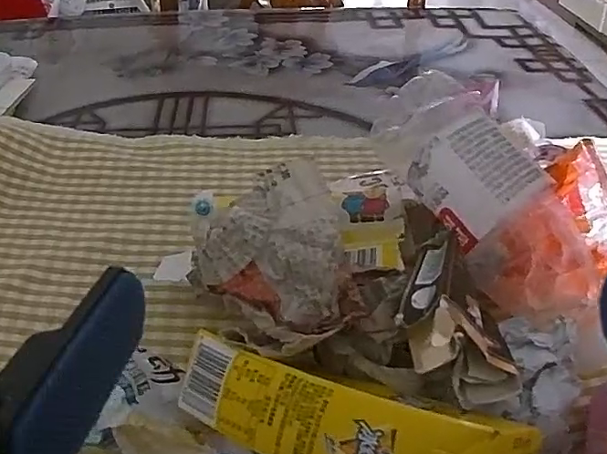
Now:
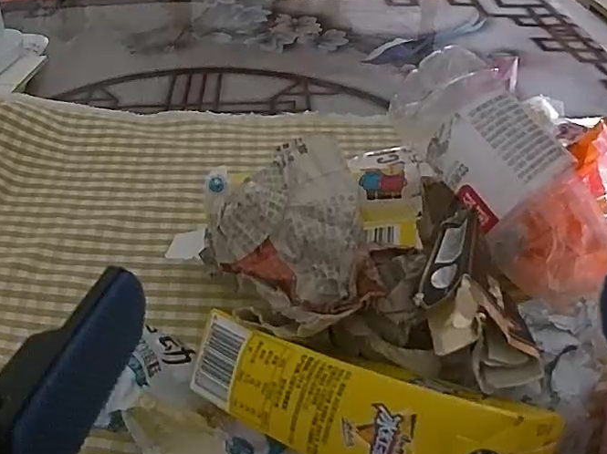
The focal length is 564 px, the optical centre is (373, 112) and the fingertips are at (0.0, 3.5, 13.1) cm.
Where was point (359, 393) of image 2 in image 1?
[340, 410]
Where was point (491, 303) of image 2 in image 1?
[469, 322]
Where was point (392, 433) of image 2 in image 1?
[372, 448]
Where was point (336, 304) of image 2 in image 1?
[319, 324]
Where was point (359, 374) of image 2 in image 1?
[340, 392]
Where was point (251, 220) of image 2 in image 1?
[235, 243]
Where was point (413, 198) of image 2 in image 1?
[396, 220]
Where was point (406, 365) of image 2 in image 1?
[388, 382]
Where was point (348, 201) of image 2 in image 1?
[329, 225]
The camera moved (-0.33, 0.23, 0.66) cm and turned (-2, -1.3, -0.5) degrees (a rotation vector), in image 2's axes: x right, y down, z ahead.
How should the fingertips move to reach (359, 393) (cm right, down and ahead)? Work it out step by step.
Match in image 1: (340, 410)
Lens distortion: too large to triangulate
Depth ≈ 15.7 cm
Right of the camera ≈ -0.4 cm
Down from the camera ≈ 8.6 cm
From the fingertips = (right, down, depth) - fingertips = (-0.4, 8.6, 15.7) - (0.0, 3.5, 13.1) = (-0.4, 5.1, 2.6) cm
Would the fingertips close on that exact spot? no
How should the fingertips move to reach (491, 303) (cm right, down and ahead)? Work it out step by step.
Match in image 1: (469, 322)
Lens distortion: too large to triangulate
Depth ≈ 18.9 cm
Right of the camera ≈ 4.2 cm
Down from the camera ≈ 6.8 cm
From the fingertips = (right, down, depth) - fingertips = (4.2, 6.8, 18.9) - (0.0, 3.5, 13.1) = (4.2, 3.3, 5.8) cm
Would the fingertips close on that exact spot? no
